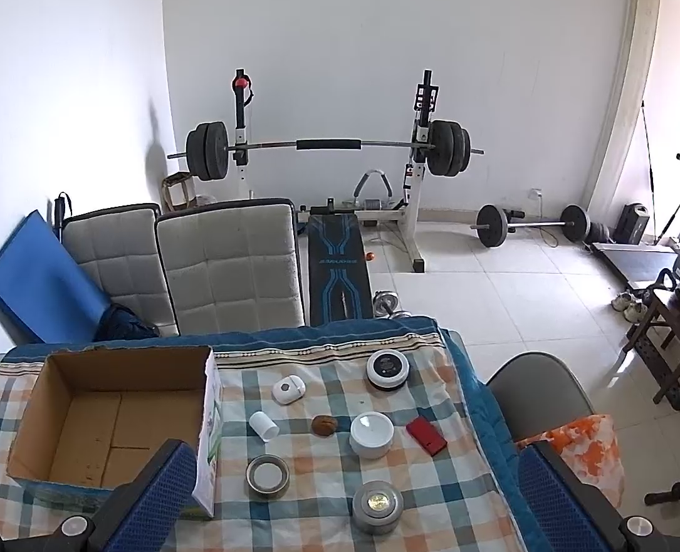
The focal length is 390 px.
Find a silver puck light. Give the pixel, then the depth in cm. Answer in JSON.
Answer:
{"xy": [376, 505], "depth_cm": 42.6}

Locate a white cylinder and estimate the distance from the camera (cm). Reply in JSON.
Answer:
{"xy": [262, 426], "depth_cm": 54.9}

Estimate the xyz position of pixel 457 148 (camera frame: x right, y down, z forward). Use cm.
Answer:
(58.5, -66.5, 184.2)

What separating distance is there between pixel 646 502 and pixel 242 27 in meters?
2.976

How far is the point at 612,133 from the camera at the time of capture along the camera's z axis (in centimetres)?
213.7

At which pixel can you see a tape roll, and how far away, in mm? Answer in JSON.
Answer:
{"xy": [267, 475], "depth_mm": 486}

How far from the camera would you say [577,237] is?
2.504 m

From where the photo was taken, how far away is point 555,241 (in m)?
2.543

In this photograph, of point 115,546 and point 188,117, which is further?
point 188,117

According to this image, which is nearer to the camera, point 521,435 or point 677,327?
point 521,435

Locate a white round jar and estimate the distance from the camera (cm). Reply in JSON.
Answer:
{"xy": [371, 436], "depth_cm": 52.9}

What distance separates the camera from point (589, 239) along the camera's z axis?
2490 mm

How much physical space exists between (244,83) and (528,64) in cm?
167.8

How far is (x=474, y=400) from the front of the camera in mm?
585

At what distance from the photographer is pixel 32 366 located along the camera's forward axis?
629mm

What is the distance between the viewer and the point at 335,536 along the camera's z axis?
0.426 meters

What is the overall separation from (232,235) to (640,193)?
3.191 m

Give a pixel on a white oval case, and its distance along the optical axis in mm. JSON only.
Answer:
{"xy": [288, 390], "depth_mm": 613}

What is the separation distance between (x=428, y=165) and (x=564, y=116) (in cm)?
115.0

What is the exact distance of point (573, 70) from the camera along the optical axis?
1950 mm

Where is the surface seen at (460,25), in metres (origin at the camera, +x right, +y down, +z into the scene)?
(0.663, -1.481, 1.815)

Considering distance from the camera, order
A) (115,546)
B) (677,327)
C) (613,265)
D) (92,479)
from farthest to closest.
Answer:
(613,265) → (677,327) → (92,479) → (115,546)

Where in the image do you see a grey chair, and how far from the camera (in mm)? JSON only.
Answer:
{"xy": [538, 391], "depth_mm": 560}
